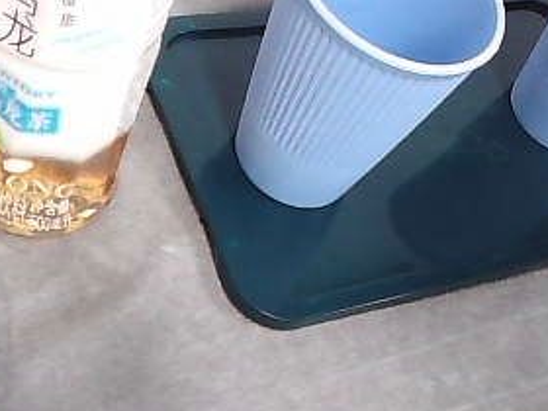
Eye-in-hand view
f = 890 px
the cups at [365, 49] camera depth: 29.8 centimetres.
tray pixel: [443, 228]
